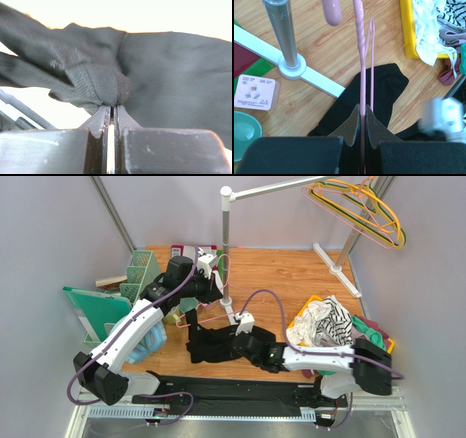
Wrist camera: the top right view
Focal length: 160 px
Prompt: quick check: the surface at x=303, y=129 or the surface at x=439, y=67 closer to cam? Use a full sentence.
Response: Looking at the surface at x=303, y=129 and the surface at x=439, y=67, what sits nearer the lens is the surface at x=303, y=129.

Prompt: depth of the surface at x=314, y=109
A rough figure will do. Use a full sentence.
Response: The depth of the surface at x=314, y=109 is 38 cm.

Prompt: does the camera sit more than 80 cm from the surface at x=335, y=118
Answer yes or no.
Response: no

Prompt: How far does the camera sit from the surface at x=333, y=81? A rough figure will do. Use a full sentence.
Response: The depth of the surface at x=333, y=81 is 38 cm.

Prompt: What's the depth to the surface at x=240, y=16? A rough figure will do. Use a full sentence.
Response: The surface at x=240, y=16 appears at a camera distance of 37 cm.

